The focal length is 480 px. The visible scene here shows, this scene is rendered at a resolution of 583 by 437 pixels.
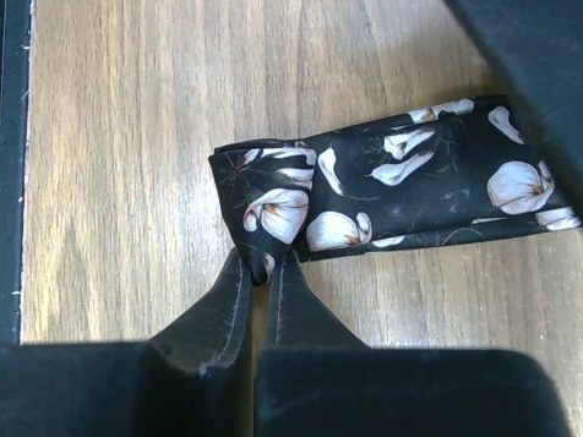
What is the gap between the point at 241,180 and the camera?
0.425 feet

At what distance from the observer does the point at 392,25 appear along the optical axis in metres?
0.16

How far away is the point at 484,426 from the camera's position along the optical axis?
1.22 inches

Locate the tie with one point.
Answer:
(381, 194)

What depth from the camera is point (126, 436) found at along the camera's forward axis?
0.03 metres

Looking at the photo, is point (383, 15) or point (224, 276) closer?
point (224, 276)

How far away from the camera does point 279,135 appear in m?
0.16

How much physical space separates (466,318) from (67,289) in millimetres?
128

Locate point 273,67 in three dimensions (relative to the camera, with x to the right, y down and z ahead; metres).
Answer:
(-0.006, -0.051, 0.159)

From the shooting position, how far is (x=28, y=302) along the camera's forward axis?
0.16 meters

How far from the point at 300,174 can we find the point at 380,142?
32 mm

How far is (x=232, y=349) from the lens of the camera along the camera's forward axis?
7.6 cm

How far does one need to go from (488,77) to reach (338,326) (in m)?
0.11

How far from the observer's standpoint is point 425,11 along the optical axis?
15.8 centimetres

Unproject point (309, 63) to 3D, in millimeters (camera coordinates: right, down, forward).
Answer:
(6, -52, 159)

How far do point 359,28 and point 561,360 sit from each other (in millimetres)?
123
